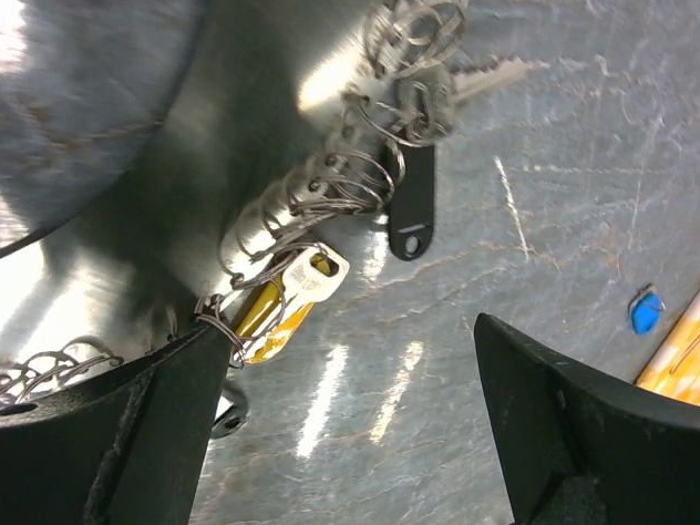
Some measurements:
Which object, pixel 426,224 or pixel 585,429, has more distance to the camera?
[A] pixel 585,429 [B] pixel 426,224
Answer: [B]
Which object, pixel 533,247 or pixel 518,73, has more distance to the camera?
[A] pixel 533,247 [B] pixel 518,73
Answer: [A]
Which object, pixel 306,43 or pixel 289,327, has more distance to the camera?
[A] pixel 306,43 [B] pixel 289,327
Answer: [B]
Find the distance between pixel 194,161 and the camera.
[A] 2.9in [B] 4.7in
Answer: [B]
Compute the norm of the vector from pixel 518,73 to pixel 533,247.
[A] 16.0in [B] 7.4in [C] 3.4in
Answer: [C]
